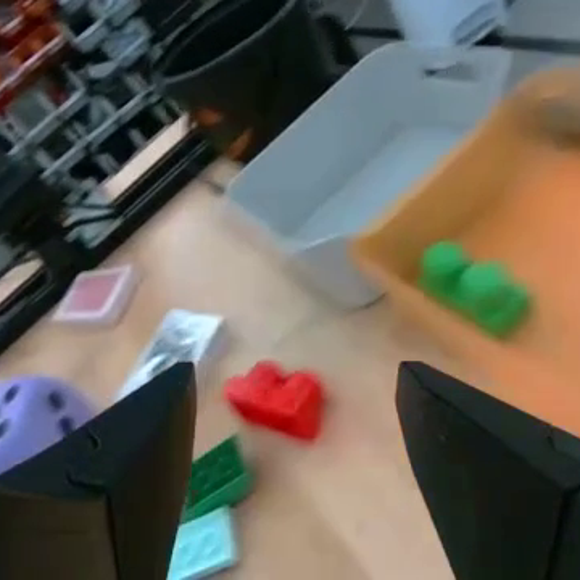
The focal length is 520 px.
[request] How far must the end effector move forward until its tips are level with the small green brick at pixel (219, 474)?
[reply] About 173 millimeters.
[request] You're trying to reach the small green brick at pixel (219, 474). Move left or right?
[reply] Looks like left.
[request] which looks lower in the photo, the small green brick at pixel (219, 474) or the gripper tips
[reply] In the photo, the small green brick at pixel (219, 474) appears lower than the gripper tips.
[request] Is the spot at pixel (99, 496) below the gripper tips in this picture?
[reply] Yes.
